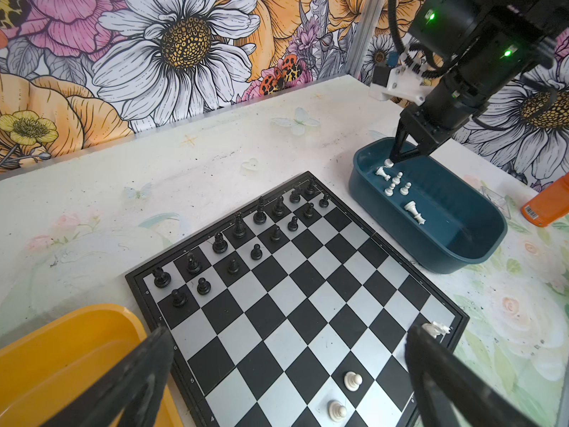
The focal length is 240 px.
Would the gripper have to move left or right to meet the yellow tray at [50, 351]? Left
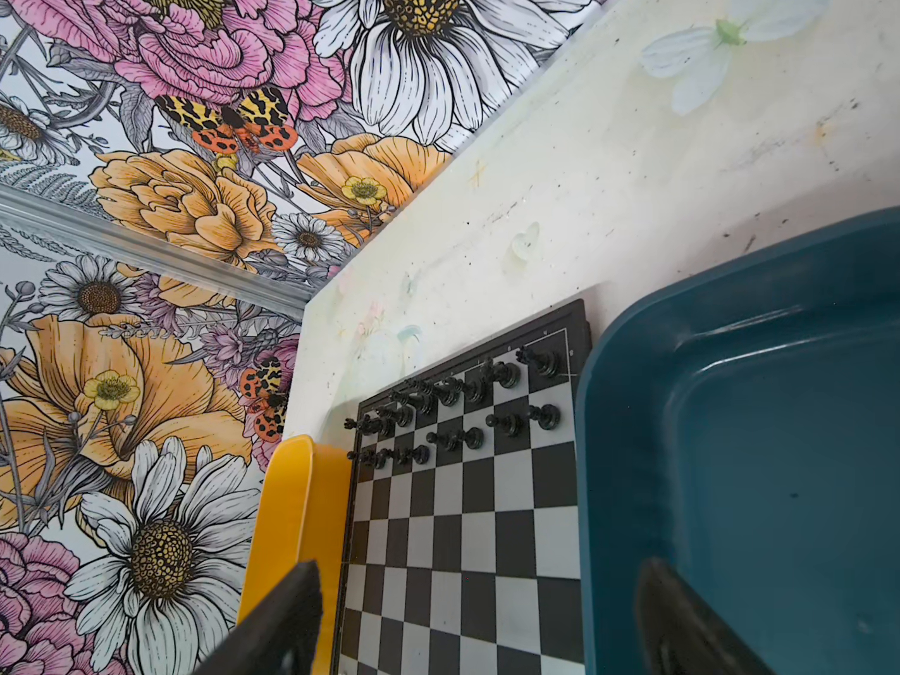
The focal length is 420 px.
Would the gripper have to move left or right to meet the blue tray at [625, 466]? Right
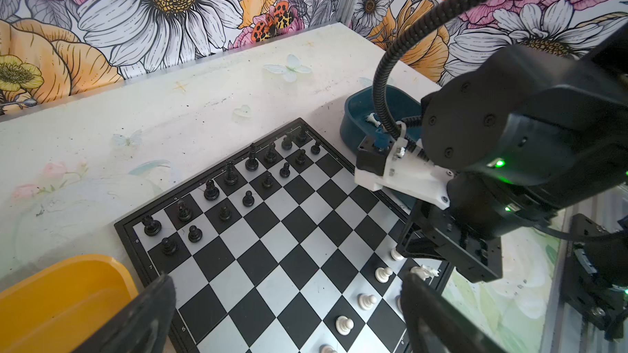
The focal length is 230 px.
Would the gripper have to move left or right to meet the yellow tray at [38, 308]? Left
